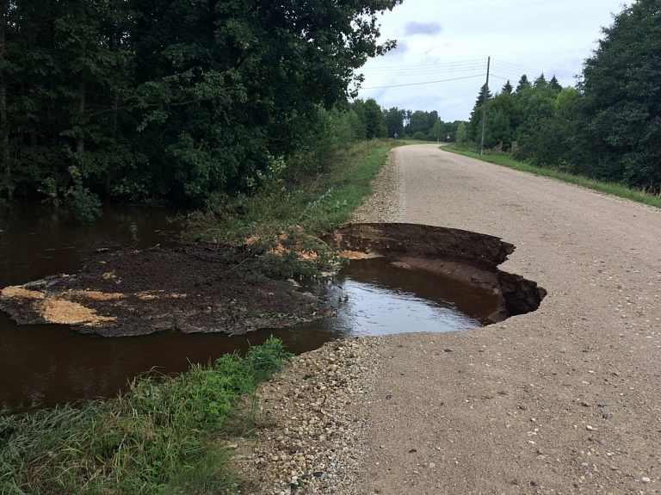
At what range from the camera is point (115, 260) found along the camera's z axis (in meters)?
8.58

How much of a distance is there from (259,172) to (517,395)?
9250 mm

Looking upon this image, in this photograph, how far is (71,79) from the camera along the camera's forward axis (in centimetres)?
1392

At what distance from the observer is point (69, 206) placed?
1432cm

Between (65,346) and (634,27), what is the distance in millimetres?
23793

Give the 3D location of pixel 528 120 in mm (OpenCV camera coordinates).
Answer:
(19030, -12219, 43344)

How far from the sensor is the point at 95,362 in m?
5.16

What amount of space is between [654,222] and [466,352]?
29.1ft

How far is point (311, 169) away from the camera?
19.8 metres

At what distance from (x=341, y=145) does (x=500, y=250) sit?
65.2 ft

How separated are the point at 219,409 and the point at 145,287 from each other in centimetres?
422

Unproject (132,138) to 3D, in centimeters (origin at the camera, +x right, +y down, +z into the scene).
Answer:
(-657, -362, 1496)

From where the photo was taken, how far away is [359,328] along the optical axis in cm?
654

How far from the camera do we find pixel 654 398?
3.86 m

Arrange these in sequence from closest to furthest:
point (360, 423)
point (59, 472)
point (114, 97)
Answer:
point (59, 472) < point (360, 423) < point (114, 97)

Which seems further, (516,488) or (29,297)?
(29,297)

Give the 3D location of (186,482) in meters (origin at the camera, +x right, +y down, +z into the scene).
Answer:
(-0.93, 1.51, 2.90)

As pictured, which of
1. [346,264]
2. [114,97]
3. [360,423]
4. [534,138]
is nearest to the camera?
[360,423]

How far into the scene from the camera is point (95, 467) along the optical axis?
2.92 metres

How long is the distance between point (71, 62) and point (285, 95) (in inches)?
245

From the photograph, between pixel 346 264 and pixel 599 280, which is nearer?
pixel 599 280

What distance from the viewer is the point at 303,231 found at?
31.5 feet

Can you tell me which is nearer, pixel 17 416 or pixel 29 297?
pixel 17 416
